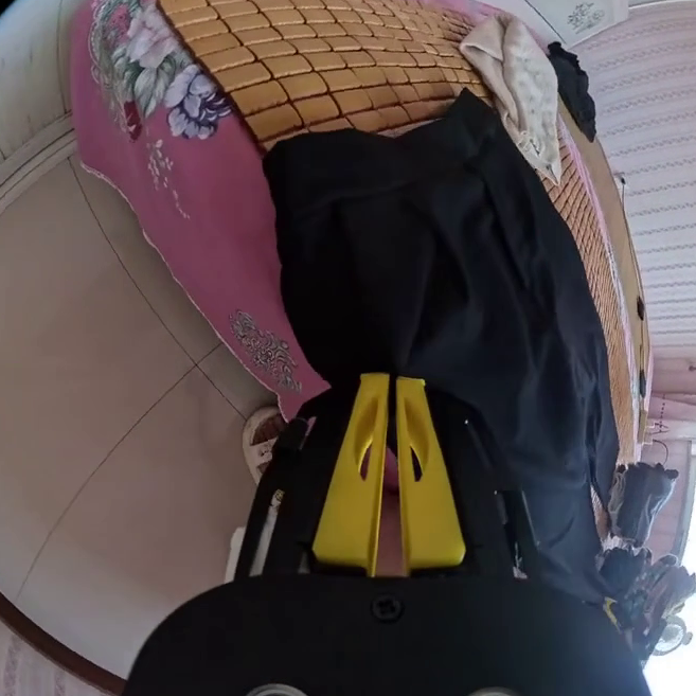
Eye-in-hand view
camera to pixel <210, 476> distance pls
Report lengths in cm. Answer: 68.4
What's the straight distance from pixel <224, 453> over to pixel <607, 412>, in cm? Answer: 103.5
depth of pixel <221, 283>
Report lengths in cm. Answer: 31.9
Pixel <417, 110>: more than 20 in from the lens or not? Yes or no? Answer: no
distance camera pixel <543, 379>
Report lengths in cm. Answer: 32.7
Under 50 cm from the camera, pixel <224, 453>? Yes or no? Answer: no
